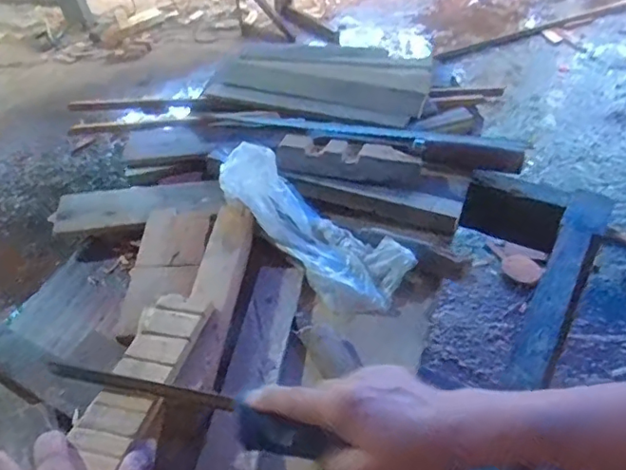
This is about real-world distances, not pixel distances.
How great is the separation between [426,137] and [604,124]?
1.73 m

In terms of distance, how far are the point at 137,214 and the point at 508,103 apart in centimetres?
189.0

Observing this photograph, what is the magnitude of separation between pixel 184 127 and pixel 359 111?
0.25m

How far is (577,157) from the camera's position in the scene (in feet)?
6.35

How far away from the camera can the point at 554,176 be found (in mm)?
1873

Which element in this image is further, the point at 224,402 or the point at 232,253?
the point at 232,253

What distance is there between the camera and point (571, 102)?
7.409 feet

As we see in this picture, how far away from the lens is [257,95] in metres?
0.87

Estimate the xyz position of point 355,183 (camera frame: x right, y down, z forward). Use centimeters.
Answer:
(5.0, -6.0, 66.1)

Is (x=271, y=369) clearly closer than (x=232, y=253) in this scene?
Yes

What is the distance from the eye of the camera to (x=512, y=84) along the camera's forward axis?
7.554 ft

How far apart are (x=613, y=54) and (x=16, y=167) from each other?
2575mm

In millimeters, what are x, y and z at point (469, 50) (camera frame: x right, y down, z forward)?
(672, -790, 2404)

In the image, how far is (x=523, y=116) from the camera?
2170 mm

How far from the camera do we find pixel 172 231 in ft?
2.05

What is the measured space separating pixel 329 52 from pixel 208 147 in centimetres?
30.2

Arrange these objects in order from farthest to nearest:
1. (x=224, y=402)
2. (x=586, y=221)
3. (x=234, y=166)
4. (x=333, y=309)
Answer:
(x=586, y=221)
(x=234, y=166)
(x=333, y=309)
(x=224, y=402)

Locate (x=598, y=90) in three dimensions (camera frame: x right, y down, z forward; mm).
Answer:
(1201, -607, 2356)

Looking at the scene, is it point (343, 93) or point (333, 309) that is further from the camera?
point (343, 93)

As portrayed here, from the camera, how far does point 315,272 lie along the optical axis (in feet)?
1.90

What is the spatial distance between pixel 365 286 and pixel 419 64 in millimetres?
459

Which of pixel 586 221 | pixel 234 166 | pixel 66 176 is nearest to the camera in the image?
pixel 234 166

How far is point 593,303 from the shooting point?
143.0 cm
